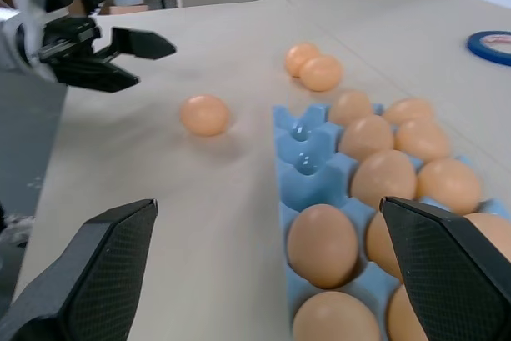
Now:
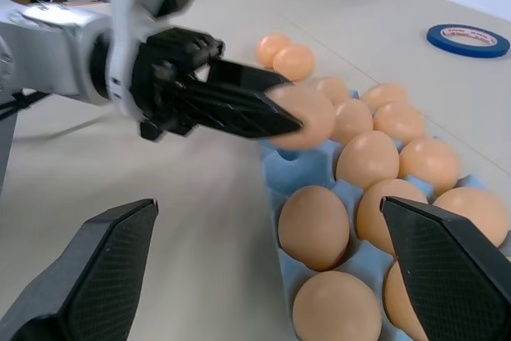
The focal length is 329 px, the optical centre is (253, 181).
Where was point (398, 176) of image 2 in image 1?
[413, 197]
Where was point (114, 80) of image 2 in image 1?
moved
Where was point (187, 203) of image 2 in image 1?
[206, 212]
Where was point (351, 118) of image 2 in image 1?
[370, 135]
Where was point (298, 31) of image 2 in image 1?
[330, 39]
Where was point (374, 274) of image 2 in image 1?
[377, 297]
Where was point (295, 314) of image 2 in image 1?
[295, 331]
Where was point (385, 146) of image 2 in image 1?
[402, 165]
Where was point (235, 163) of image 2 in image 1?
[255, 175]
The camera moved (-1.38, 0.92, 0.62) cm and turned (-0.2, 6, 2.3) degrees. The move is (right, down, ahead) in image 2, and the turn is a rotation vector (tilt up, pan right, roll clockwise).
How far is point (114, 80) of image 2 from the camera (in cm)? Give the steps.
Same point in image 1: it moved, so can't triangulate
Depth by eye ≈ 18.4 cm
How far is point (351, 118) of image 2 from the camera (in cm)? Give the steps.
Same point in image 1: (370, 135)
Lens distortion: small
Without the rotation = (370, 135) rotated by (0.2, -6, -2.3) degrees = (331, 131)
Shift in x = 331 - 351 = -20 px
Pixels from centre = 331 - 253 = 78 px
Depth = (focal length · move right - pixels from centre · move ahead) / shift = (329 · (-1.38) - 78 · 0.62) / (-20) = (-454.02 - 48.36) / (-20) = -502.38 / (-20) = 25.1 cm
